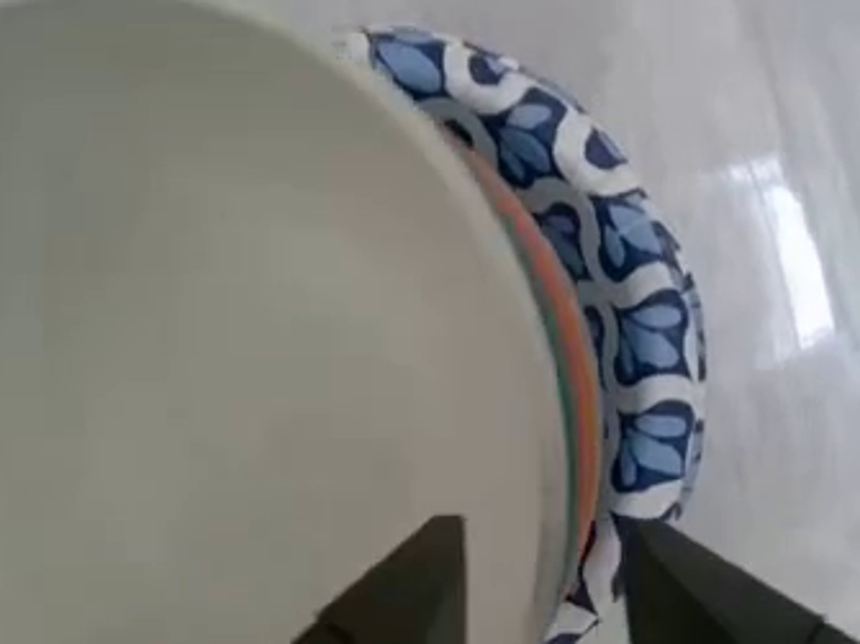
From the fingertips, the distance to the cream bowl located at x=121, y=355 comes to 12.6 cm.
